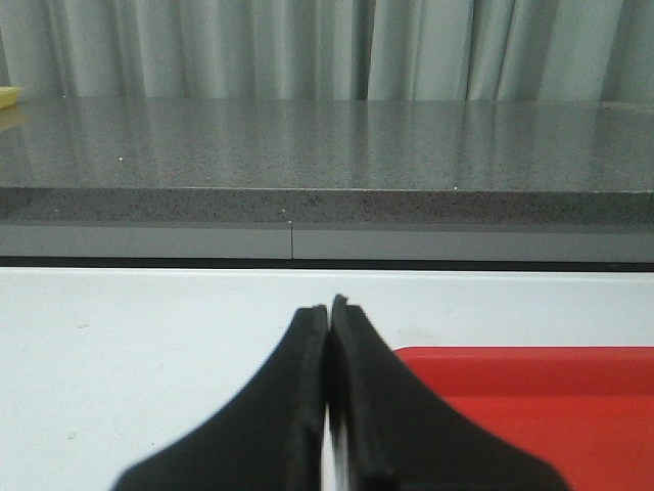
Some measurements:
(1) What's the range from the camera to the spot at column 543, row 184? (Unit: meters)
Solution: 0.547 meters.
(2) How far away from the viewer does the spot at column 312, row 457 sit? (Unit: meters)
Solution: 0.074 meters.
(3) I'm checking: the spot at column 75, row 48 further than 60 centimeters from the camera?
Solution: Yes.
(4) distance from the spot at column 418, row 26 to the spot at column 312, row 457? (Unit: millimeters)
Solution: 1114 millimeters.
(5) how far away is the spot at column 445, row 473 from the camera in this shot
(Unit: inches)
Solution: 2.4 inches.
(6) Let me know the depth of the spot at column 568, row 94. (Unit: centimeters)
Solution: 113.0 centimeters.
